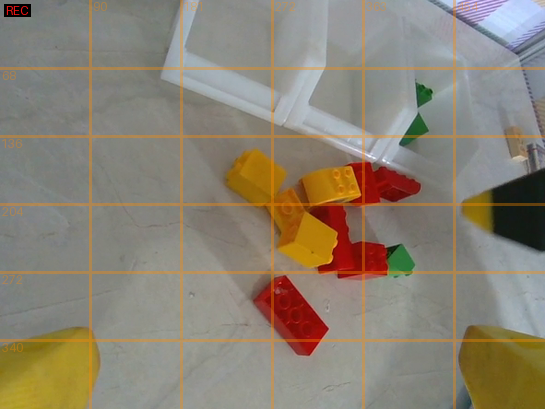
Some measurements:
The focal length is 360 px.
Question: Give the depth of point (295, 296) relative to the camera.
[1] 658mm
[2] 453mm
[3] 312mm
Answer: [3] 312mm

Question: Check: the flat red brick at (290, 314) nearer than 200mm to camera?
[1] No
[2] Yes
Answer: [1] No

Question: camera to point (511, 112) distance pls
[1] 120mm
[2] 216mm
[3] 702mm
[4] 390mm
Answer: [3] 702mm

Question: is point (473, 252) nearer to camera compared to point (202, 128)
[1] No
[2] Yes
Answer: [1] No

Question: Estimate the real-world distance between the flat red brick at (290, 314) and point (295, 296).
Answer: 16mm

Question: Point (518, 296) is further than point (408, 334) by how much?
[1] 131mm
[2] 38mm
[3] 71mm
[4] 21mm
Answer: [1] 131mm

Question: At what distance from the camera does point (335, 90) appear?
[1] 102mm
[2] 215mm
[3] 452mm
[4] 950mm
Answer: [3] 452mm

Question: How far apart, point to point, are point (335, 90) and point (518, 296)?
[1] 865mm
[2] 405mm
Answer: [2] 405mm

